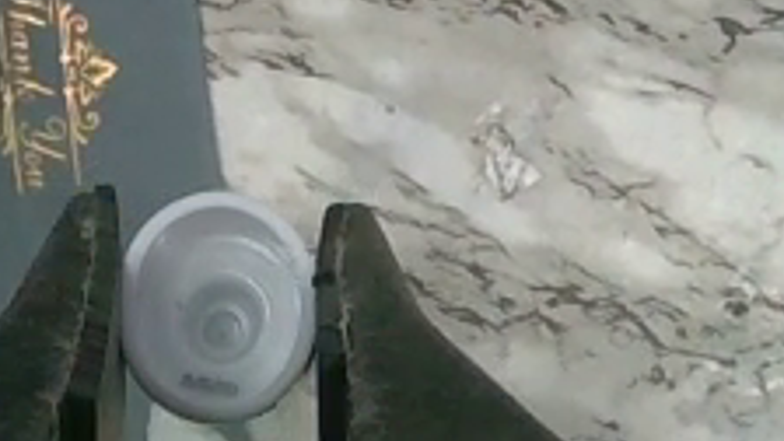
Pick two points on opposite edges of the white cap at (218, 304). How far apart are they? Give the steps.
Physical span ≈ 2.1 cm
Edges: (218, 194), (218, 421)
Span in pixels = 421 - 194 = 227 px
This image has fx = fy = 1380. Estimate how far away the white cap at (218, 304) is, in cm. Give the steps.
Depth = focal length · physical span / span in pixels = 1380 · 2.1 / 227 = 12.8 cm
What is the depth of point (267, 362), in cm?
12.3
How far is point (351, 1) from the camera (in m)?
0.225
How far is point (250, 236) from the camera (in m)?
0.128
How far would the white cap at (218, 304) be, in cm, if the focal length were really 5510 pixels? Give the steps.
Depth = focal length · physical span / span in pixels = 5510 · 2.1 / 227 = 51.0 cm
